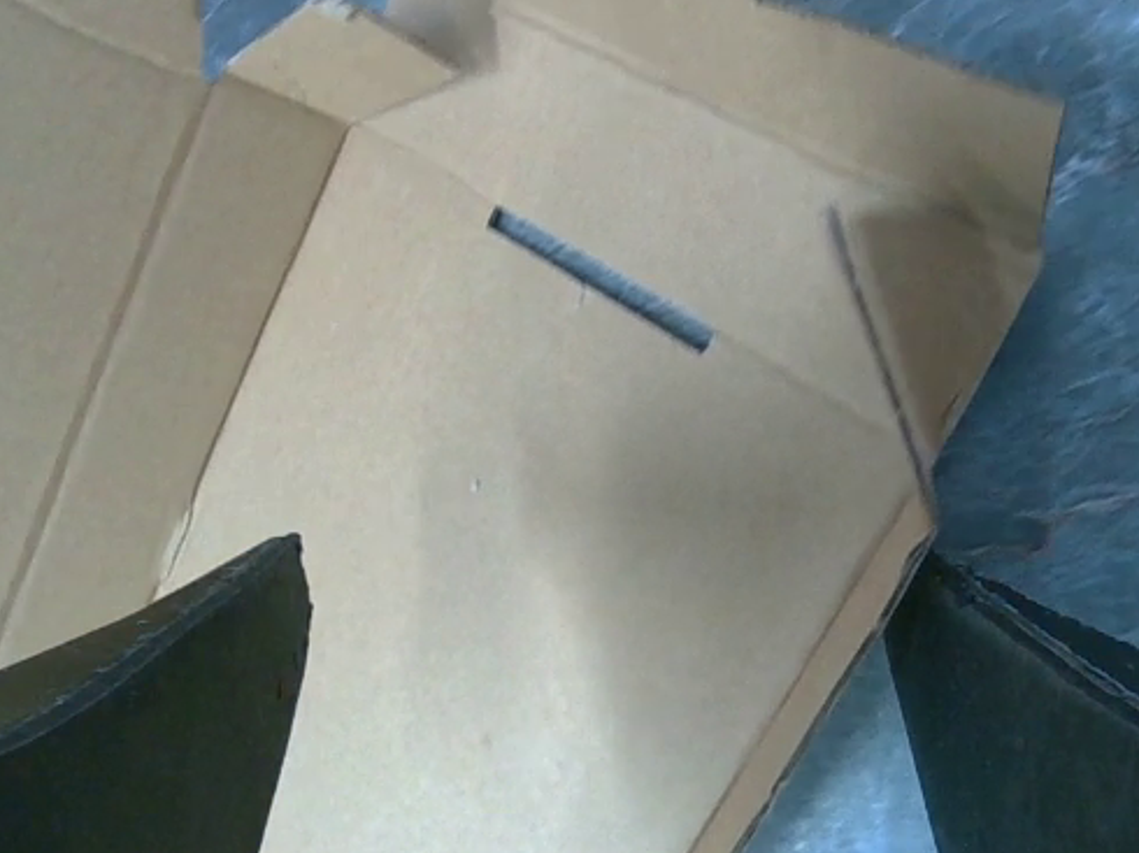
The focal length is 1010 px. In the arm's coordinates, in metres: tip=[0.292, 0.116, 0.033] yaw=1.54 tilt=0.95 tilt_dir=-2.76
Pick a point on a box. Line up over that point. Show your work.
Box: at (510, 296)
Where the gripper would land: (663, 537)
Error right in the picture ≈ -0.030 m
Error up in the picture ≈ 0.042 m
Picture right, in the arm's axes = (cos(yaw), sin(yaw)) = (cos(1.54), sin(1.54)) = (0.031, 1.000)
Picture up, in the arm's axes = (-sin(yaw), cos(yaw)) = (-1.000, 0.031)
Move = error right × picture right + error up × picture up = -0.030 × (0.031, 1.000) + 0.042 × (-1.000, 0.031) = (-0.043, -0.029) m
Target = tip + move = (0.292, 0.116) + (-0.043, -0.029) = (0.249, 0.087) m
Distance to move = √((-0.043)² + (-0.029)²) = 0.052 m
Lined up already (within 0.02 m)? 0.052 ≥ 0.02, so no
